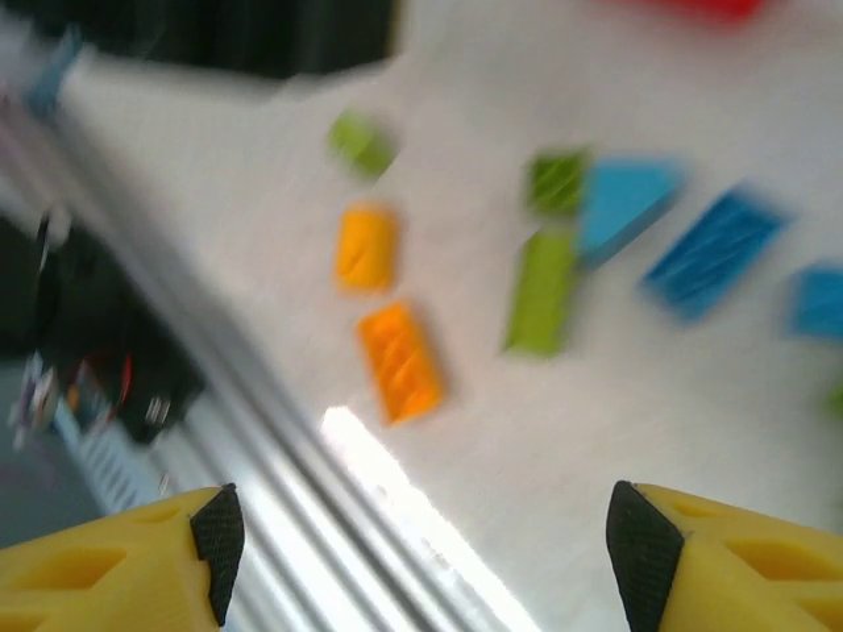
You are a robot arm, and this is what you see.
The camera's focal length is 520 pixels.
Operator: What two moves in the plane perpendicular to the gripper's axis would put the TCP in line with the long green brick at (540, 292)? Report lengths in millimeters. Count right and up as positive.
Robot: +60, -30
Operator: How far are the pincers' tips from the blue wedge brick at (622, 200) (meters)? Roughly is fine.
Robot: 0.21
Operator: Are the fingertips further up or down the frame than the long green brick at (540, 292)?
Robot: down
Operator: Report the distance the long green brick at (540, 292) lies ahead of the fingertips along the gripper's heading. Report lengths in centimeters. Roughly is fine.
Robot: 17
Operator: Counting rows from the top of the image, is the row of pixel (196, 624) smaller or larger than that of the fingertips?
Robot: larger
